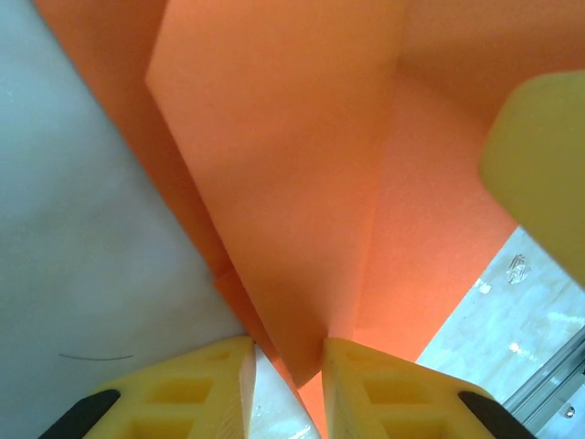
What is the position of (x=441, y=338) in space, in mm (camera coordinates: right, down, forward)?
(63, 47, 145)

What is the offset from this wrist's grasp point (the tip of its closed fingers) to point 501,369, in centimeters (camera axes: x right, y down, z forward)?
(11.5, 4.5, 9.8)

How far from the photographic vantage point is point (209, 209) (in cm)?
6.9

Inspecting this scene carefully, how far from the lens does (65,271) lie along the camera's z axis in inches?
2.51

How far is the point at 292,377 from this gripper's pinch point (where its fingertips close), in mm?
8

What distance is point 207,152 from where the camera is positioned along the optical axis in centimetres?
6.5

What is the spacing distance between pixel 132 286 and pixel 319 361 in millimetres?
55

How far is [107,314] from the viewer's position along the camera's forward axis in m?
0.070

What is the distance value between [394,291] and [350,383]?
0.044m

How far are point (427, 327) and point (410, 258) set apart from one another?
3.1 cm

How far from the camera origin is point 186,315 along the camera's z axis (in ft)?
0.262

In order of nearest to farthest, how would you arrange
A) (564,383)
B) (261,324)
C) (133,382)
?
(133,382) < (261,324) < (564,383)

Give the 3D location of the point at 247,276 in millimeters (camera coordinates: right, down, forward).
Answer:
(-8, 12, 78)

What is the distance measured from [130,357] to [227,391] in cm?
2.6

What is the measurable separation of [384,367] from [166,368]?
0.144ft

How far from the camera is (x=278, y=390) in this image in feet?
0.342

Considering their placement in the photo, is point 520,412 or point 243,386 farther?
point 520,412

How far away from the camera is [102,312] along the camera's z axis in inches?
2.75

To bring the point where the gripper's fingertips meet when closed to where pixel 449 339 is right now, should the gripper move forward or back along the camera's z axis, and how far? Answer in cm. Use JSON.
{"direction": "forward", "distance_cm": 5.5}

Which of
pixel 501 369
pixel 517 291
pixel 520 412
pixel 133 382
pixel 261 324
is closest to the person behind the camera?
pixel 133 382

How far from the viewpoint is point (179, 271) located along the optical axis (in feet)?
0.248

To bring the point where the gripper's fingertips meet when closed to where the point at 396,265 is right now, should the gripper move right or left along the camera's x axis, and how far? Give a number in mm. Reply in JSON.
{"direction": "right", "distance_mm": 30}

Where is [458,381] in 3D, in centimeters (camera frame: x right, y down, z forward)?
(3.2, 3.0, 6.7)

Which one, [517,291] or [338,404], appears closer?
[338,404]

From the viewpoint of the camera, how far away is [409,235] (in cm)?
9.8

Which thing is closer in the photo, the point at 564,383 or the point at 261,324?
the point at 261,324

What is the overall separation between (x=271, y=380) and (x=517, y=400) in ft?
0.671
